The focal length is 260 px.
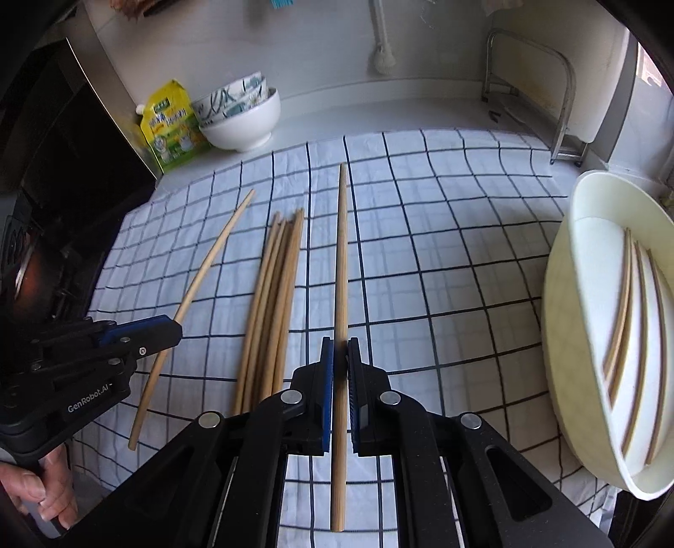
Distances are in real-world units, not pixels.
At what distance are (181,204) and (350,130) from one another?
272mm

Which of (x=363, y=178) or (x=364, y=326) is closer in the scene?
(x=364, y=326)

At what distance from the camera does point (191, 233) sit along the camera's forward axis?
0.939 ft

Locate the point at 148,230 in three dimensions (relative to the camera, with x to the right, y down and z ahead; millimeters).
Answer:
(-295, -90, 318)

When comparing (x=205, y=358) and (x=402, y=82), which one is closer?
(x=205, y=358)

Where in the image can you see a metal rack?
[568, 105]

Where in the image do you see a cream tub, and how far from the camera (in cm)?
(560, 295), 11.9 cm

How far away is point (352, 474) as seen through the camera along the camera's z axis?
142mm

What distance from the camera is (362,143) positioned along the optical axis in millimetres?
271

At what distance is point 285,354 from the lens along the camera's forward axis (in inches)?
7.49

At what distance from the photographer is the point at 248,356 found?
19.0 centimetres

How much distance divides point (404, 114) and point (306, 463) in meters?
0.46

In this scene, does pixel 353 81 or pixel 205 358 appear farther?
pixel 353 81

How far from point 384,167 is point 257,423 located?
0.28 meters

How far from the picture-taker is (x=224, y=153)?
1.250 ft

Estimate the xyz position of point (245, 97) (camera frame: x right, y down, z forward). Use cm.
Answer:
(-12.5, -25.6, 26.3)

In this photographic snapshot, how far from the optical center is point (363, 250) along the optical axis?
0.22 metres

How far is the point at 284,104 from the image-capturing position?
0.37m

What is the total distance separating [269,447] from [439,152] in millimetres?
313
